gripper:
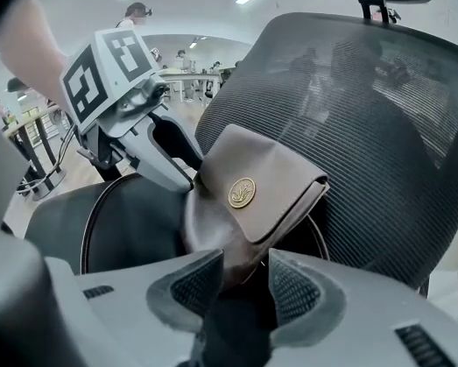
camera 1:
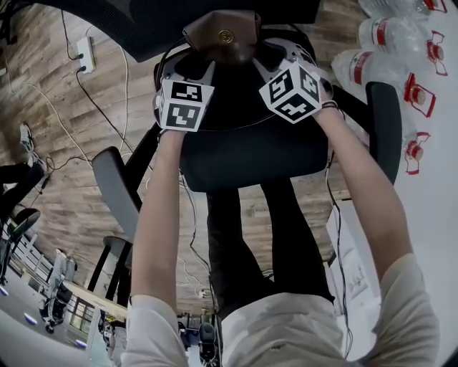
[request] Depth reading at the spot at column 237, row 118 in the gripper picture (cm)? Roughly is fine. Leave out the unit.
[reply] 22
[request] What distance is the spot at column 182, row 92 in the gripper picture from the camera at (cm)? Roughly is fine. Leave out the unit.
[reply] 373
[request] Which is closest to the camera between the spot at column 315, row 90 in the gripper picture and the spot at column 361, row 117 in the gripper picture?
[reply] spot at column 361, row 117 in the gripper picture
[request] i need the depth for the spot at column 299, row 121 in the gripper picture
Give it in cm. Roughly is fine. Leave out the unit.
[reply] 15
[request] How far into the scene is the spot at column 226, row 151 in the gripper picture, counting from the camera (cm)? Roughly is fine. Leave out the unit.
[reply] 17
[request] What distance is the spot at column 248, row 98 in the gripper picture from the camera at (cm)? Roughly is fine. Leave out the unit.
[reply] 21
